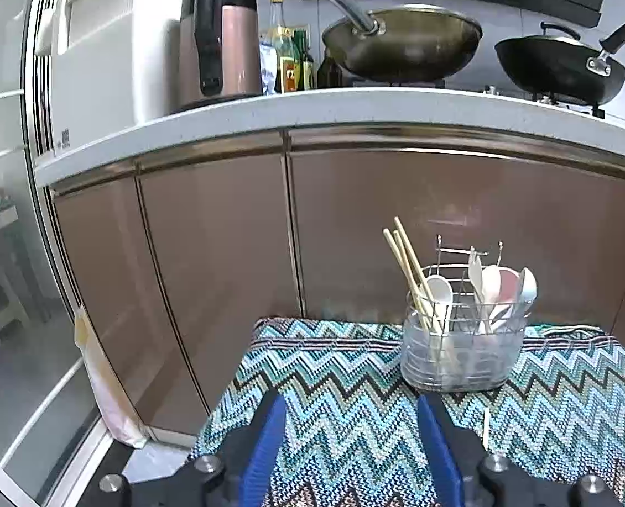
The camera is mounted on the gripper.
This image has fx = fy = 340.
farther from viewpoint the point at (306, 378) vs the point at (181, 366) - the point at (181, 366)
more distant of the point at (413, 20) / the point at (334, 379) - the point at (413, 20)
the point at (413, 20) ↔ the point at (560, 264) distance - 18.6in
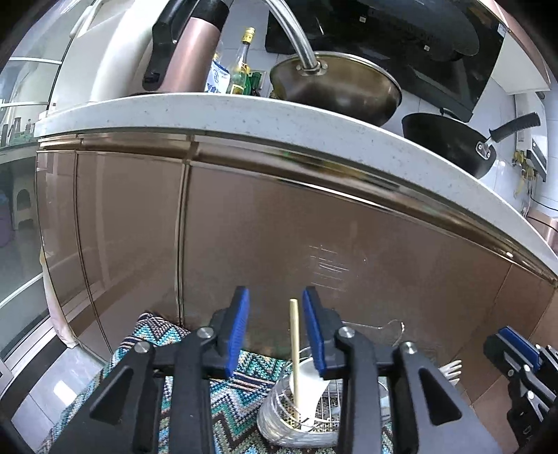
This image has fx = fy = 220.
farther from viewpoint the point at (322, 154) vs the point at (160, 231) - the point at (160, 231)
more distant of the point at (388, 119) / the point at (281, 313) - the point at (388, 119)
the point at (371, 128) ↔ the point at (255, 419) distance - 14.0in
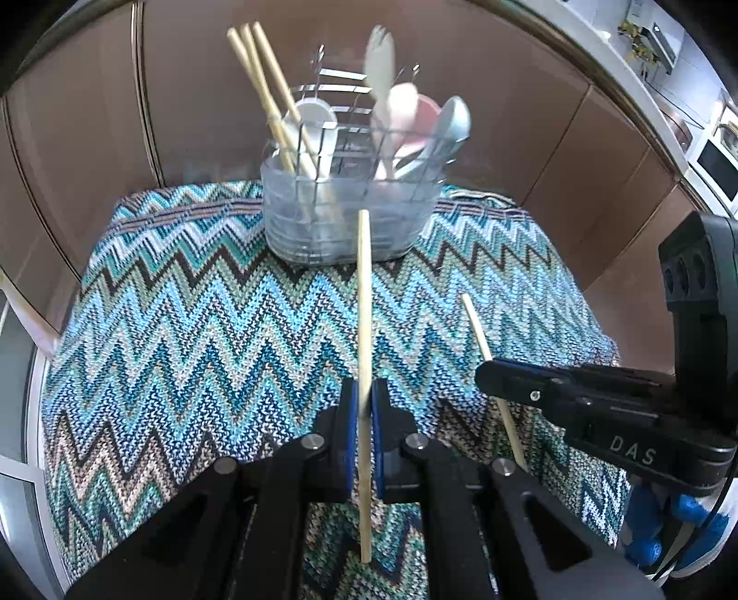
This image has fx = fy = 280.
farther from viewpoint the point at (166, 433) vs the point at (397, 343) - the point at (397, 343)
more distant of the point at (277, 136) / the point at (146, 171) - the point at (146, 171)
the point at (146, 171) ↔ the point at (219, 301) distance - 9.1in
